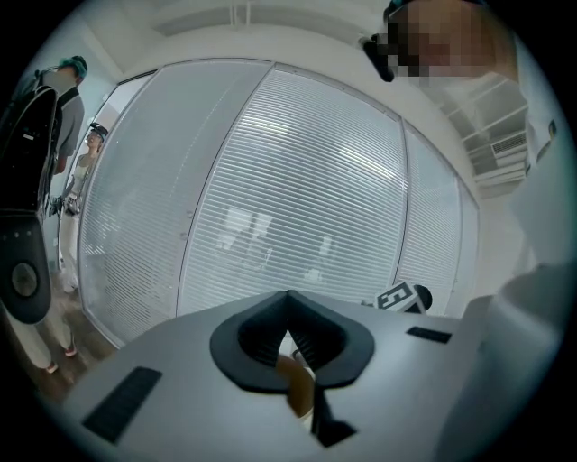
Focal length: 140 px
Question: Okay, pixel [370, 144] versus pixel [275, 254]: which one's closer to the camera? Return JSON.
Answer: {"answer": "pixel [275, 254]"}

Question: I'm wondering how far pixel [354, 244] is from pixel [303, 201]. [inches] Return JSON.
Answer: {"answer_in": 13}

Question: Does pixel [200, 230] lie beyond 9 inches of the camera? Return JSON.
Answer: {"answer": true}

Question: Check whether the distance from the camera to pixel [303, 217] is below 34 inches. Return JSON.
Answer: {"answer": true}

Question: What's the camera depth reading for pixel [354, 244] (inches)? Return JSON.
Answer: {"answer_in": 24}

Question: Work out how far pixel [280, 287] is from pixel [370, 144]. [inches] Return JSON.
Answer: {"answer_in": 36}

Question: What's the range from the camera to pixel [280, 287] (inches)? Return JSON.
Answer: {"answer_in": 22}

